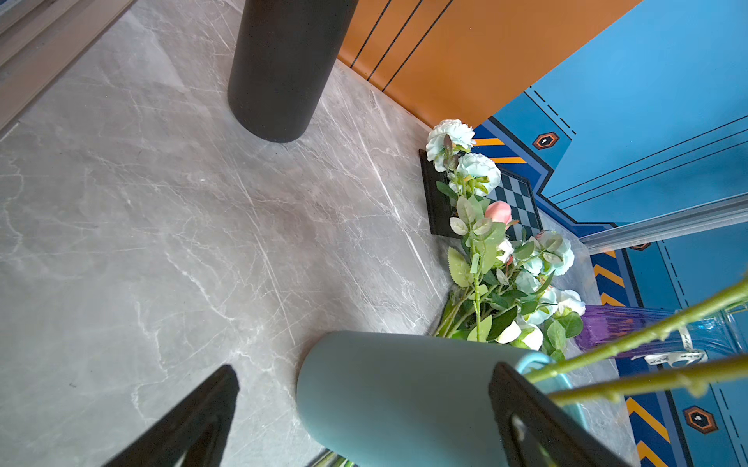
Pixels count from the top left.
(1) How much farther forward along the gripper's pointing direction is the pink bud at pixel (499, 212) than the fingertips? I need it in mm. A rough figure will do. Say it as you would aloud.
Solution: Three hundred twenty-one millimetres.
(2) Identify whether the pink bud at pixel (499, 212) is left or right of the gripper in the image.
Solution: Right.
